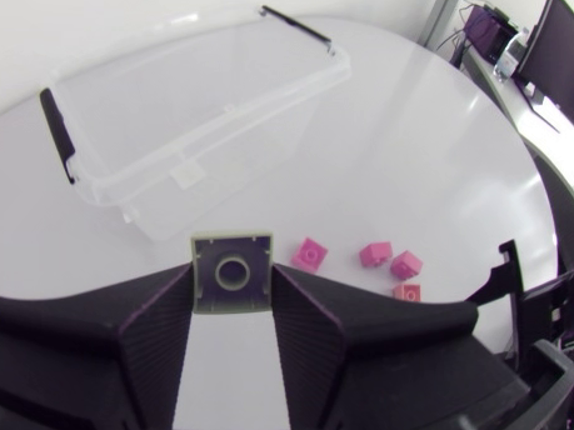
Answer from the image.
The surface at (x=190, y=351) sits 26.8 centimetres from the camera.
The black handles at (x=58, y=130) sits 15.0 centimetres from the camera.
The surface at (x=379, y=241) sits 37.7 centimetres from the camera.
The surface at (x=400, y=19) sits 93.3 centimetres from the camera.
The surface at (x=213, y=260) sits 10.3 centimetres from the camera.
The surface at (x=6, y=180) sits 28.4 centimetres from the camera.
